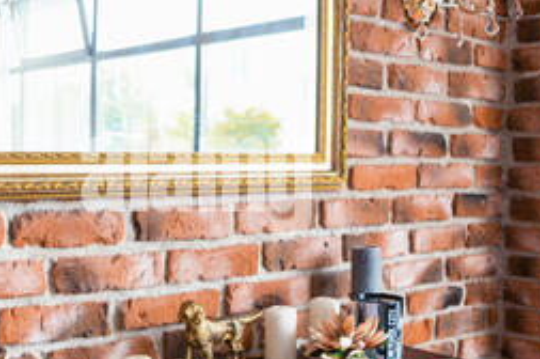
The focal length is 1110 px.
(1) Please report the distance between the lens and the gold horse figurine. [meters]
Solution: 1.91 m.
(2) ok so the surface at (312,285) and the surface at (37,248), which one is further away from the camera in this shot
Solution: The surface at (312,285).
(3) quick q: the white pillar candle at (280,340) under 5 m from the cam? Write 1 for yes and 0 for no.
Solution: 1
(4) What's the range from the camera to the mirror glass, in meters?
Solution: 1.96 m.
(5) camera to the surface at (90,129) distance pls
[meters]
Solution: 1.90 m.
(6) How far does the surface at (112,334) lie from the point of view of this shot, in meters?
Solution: 1.96 m.
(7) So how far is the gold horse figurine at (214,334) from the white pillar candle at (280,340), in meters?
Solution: 0.16 m.
